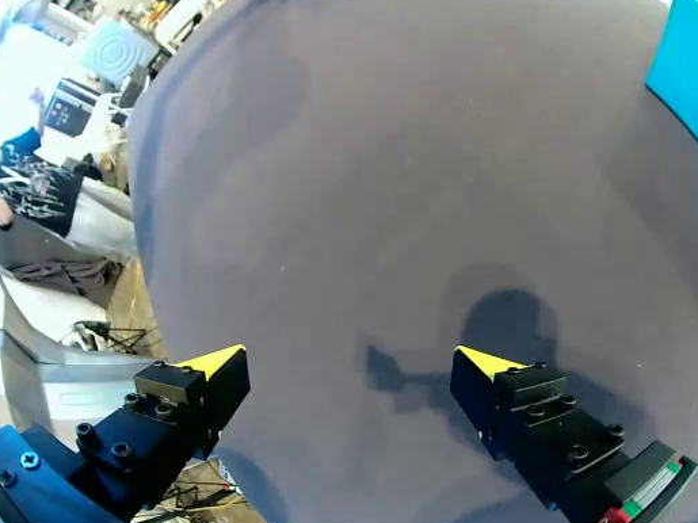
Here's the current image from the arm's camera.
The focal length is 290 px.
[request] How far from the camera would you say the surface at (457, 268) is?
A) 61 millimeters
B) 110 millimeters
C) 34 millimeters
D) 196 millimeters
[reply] D) 196 millimeters
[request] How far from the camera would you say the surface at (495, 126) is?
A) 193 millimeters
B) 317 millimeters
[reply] A) 193 millimeters
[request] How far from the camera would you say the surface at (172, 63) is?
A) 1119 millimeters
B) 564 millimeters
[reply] B) 564 millimeters
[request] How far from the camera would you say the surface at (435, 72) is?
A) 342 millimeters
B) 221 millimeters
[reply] B) 221 millimeters
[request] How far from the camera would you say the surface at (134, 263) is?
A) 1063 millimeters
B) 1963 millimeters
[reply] B) 1963 millimeters
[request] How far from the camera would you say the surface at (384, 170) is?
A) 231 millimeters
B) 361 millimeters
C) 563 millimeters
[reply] A) 231 millimeters
